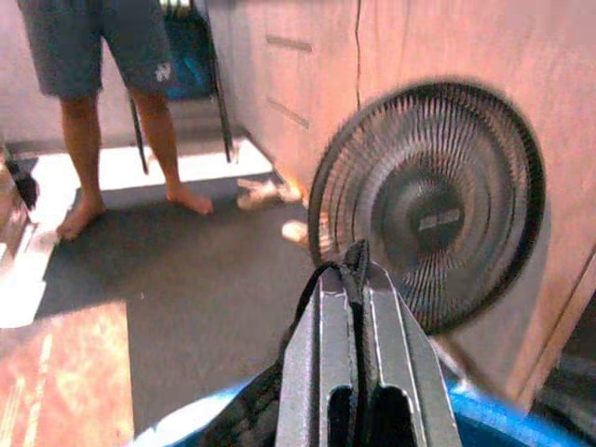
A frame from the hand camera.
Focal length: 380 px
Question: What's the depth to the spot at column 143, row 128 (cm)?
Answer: 125.6 centimetres

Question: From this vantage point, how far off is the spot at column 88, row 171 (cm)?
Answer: 121.2 centimetres

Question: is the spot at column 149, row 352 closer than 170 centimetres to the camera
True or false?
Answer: true

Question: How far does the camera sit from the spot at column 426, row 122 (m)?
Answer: 0.460 metres

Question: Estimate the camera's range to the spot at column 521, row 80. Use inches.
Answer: 22.0 inches

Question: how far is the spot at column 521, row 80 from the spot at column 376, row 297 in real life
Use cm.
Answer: 60.6 centimetres

